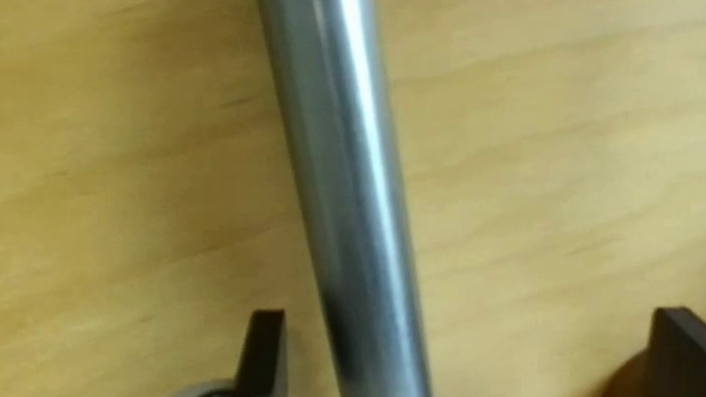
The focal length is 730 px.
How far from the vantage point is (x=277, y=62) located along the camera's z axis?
0.438 feet

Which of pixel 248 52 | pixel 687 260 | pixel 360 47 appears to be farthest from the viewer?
pixel 687 260

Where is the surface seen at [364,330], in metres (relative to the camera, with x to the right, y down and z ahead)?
(0.002, 0.027, 0.145)

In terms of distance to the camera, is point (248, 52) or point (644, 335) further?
point (644, 335)

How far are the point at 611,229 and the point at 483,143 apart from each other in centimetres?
3.9

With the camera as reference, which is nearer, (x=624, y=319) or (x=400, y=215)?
(x=400, y=215)

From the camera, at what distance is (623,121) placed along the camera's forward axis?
168mm

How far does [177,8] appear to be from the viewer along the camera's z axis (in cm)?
14.6

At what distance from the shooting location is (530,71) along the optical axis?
162 millimetres

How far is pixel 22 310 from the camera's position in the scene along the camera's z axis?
0.15 m

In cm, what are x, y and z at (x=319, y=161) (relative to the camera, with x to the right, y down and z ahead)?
(-0.6, -0.7, 13.5)

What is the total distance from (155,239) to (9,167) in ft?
0.11

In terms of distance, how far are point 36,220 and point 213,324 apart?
0.04 metres

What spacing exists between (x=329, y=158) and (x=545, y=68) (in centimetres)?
5.8

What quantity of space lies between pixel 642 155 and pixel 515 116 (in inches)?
1.30

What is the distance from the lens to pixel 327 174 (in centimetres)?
13.5

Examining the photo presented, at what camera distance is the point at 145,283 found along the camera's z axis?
158 mm

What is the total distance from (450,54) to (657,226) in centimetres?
6.7

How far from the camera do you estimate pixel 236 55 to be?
15.0cm

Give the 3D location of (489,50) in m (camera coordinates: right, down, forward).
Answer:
(0.029, -0.031, 0.159)

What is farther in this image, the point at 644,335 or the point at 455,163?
the point at 644,335

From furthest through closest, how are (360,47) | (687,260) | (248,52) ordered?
(687,260) > (248,52) > (360,47)

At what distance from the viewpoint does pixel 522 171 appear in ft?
0.55
